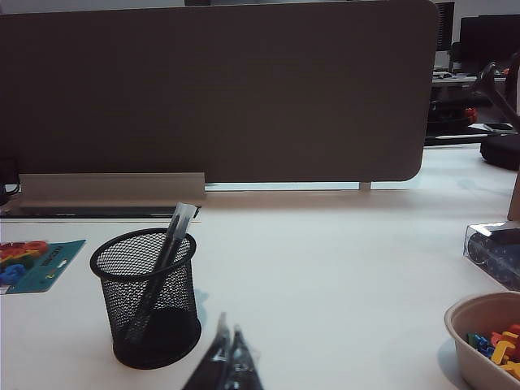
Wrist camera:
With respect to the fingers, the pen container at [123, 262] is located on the left.
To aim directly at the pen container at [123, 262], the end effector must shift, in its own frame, down.
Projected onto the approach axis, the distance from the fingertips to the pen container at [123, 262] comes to 21.4 centimetres.
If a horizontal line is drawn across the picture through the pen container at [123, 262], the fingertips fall below it.
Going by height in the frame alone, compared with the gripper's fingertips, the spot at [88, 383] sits lower.
